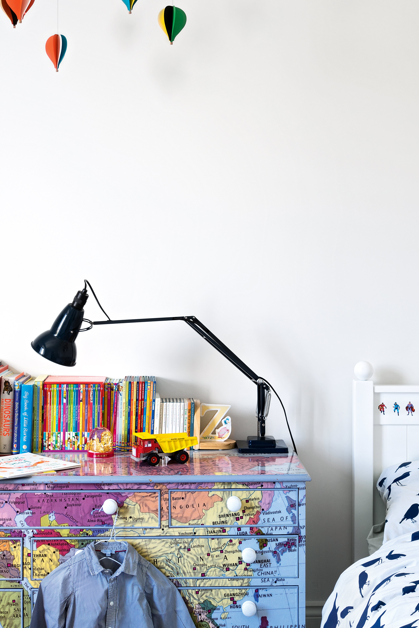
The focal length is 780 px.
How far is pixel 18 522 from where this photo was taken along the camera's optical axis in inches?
86.5

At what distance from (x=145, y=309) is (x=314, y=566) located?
3.46 ft

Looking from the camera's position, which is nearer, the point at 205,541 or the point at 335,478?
the point at 205,541

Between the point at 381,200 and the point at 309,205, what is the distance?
247 mm

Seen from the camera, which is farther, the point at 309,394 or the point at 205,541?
the point at 309,394

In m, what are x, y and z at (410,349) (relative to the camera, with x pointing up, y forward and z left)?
(-0.12, 2.68, -0.69)

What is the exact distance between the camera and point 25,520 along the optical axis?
2.20 m

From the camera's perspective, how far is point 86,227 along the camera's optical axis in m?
2.65

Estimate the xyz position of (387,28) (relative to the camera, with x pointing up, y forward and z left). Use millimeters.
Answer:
(976, 2642, -609)

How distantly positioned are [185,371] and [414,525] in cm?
89

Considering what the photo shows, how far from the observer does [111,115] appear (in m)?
2.64

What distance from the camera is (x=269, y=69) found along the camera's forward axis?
2639mm

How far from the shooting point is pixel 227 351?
245cm

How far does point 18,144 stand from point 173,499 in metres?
1.30

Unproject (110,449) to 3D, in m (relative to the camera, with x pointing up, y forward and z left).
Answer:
(-0.42, 2.41, 0.30)

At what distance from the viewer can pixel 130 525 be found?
2.21 meters

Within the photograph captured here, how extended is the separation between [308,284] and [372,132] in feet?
1.86

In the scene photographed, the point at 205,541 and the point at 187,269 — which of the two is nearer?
the point at 205,541

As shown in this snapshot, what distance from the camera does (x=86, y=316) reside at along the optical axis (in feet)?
8.64

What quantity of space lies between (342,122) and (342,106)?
0.05 meters

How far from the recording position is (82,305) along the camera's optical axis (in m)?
2.33
